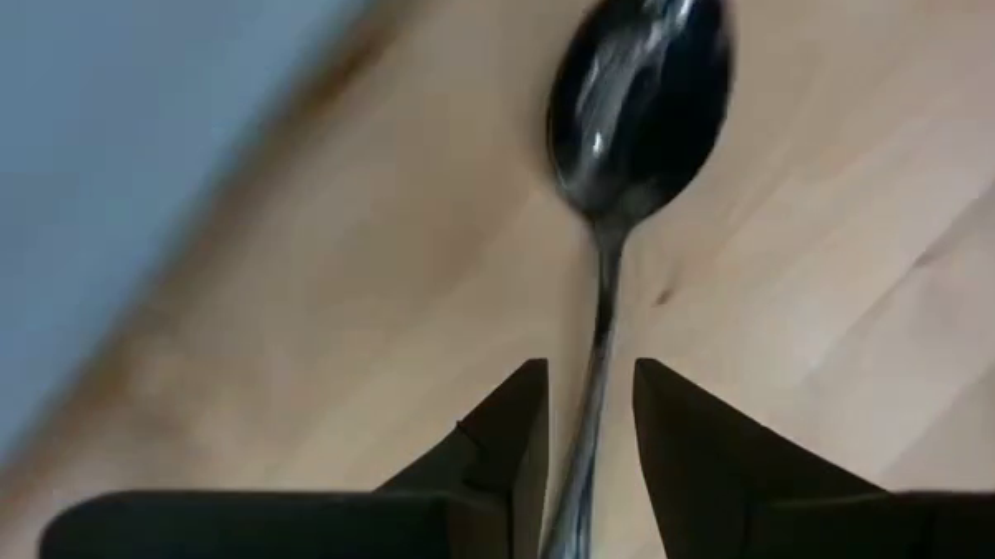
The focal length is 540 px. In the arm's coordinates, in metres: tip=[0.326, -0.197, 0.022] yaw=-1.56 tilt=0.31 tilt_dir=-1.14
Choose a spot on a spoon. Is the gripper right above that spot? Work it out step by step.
Spoon: pixel (637, 109)
Spot straight below the gripper: (551, 349)
Offset right in the image ≈ 0.016 m
Offset up in the image ≈ 0.054 m
Image right, in the arm's axes = (cos(yaw), sin(yaw)) = (cos(-1.56), sin(-1.56)) = (0.011, -1.000)
Image up, in the arm's axes = (-sin(yaw), cos(yaw)) = (1.000, 0.011)
Move = offset right × image right + offset up × image up = 0.016 × (0.011, -1.000) + 0.054 × (1.000, 0.011) = (0.054, -0.015) m
New position = tip + move = (0.326, -0.197) + (0.054, -0.015) = (0.380, -0.212) m
Distance to move = √(0.054² + (-0.015)²) = 0.056 m
Lined up (within 0.02 m)? 0.056 ≥ 0.02, so no
